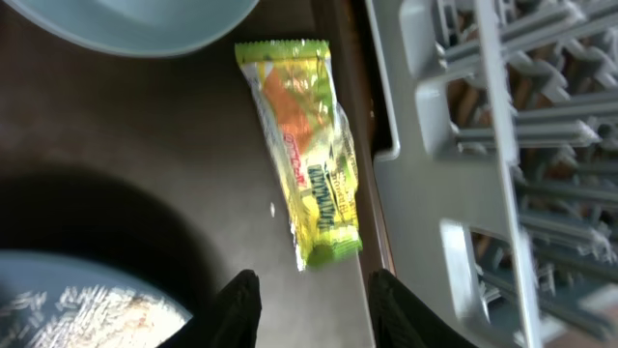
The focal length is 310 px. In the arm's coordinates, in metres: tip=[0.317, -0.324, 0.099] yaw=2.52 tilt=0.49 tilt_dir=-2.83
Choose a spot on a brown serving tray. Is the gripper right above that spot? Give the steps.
Brown serving tray: at (145, 164)
Going straight down, the gripper lands at: (258, 218)
Gap right in the image: about -0.063 m
Gap up in the image: about 0.033 m
Image right, in the arm's axes = (cos(yaw), sin(yaw)) = (cos(2.52), sin(2.52)) = (-0.813, 0.582)
Image up, in the arm's axes = (-sin(yaw), cos(yaw)) = (-0.582, -0.813)
Move = gap right * image right + gap up * image up = -0.063 * (-0.813, 0.582) + 0.033 * (-0.582, -0.813) = (0.032, -0.063) m
Goal = tip + move = (0.317, -0.324) + (0.032, -0.063) = (0.349, -0.387) m
Length of the move = sqrt(0.032^2 + (-0.063)^2) = 0.071 m
Lined up (within 0.02 m)? 0.071 >= 0.02, so no
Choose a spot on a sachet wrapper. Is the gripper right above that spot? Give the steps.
Sachet wrapper: at (304, 155)
Going straight down, the gripper lands at: (258, 218)
Gap right in the image: about 0.026 m
Gap up in the image: about 0.038 m
Image right, in the arm's axes = (cos(yaw), sin(yaw)) = (cos(2.52), sin(2.52)) = (-0.813, 0.582)
Image up, in the arm's axes = (-sin(yaw), cos(yaw)) = (-0.582, -0.813)
Move = gap right * image right + gap up * image up = 0.026 * (-0.813, 0.582) + 0.038 * (-0.582, -0.813) = (-0.043, -0.016) m
Goal = tip + move = (0.317, -0.324) + (-0.043, -0.016) = (0.274, -0.340) m
Length of the move = sqrt((-0.043)^2 + (-0.016)^2) = 0.046 m
Lined up (within 0.02 m)? 0.046 >= 0.02, so no
